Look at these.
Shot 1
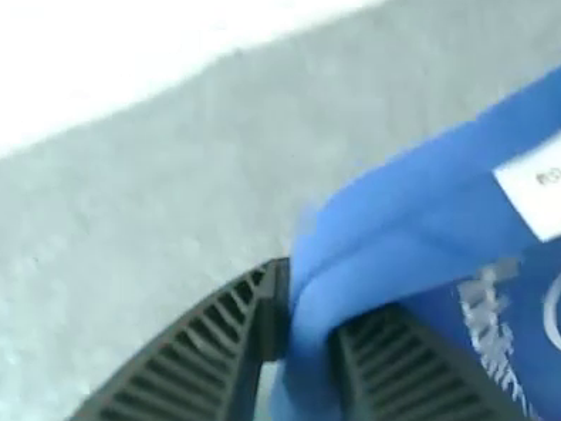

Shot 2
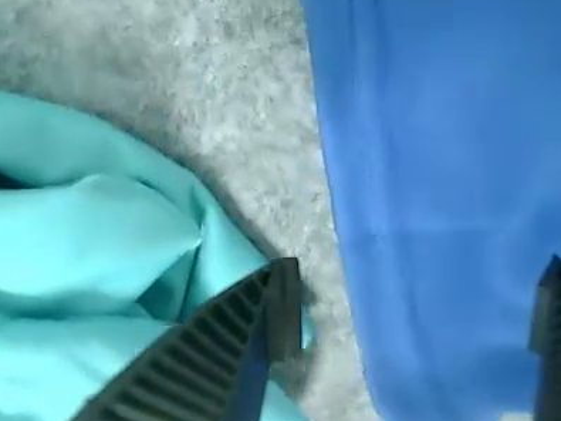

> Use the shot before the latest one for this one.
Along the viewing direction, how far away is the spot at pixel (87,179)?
506 mm
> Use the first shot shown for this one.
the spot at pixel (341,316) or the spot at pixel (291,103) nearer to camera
the spot at pixel (341,316)
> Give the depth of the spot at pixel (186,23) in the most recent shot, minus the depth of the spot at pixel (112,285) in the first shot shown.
-292 mm
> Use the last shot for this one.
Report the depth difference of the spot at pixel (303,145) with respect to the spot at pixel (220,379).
78 mm
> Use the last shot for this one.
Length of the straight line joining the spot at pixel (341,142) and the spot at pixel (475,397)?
98 mm
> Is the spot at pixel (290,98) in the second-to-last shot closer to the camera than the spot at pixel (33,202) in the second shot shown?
nope
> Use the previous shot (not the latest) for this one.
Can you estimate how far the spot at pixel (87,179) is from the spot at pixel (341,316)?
423 mm
